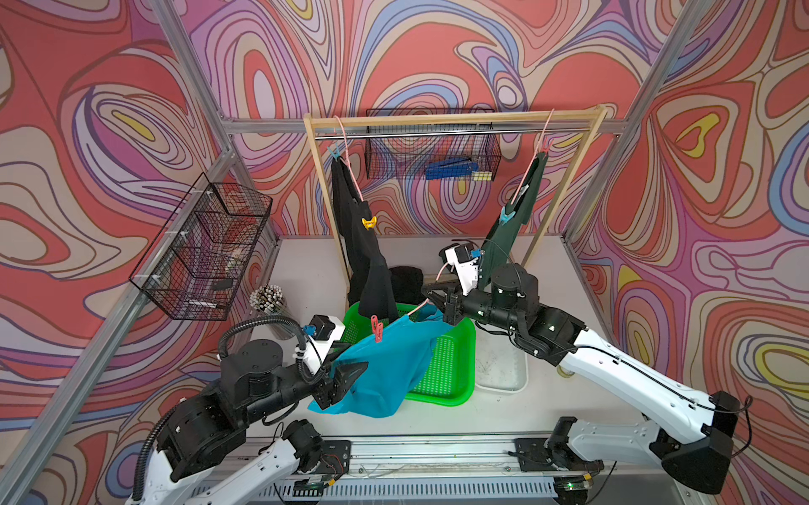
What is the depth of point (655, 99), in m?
0.839
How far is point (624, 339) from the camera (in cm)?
95.6
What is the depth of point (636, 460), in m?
0.518
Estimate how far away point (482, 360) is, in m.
0.910
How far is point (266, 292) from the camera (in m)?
0.836
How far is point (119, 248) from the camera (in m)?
0.600
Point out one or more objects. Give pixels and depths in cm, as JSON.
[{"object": "wooden clothes rack frame", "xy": [312, 121], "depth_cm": 60.6}, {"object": "metal rail base", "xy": [407, 471], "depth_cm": 74.3}, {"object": "pine cone", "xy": [256, 298], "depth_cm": 82.3}, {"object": "black t-shirt", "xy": [373, 288], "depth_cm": 68.1}]
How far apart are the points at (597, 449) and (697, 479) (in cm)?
17.7
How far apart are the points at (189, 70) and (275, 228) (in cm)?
56.6
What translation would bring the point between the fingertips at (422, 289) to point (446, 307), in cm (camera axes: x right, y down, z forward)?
4.3, 3.2, -4.5
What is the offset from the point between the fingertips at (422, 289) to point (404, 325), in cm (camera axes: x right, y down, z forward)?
-3.8, 7.2, -1.2
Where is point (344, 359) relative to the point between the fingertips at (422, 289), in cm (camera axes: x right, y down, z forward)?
-14.7, 12.1, -8.5
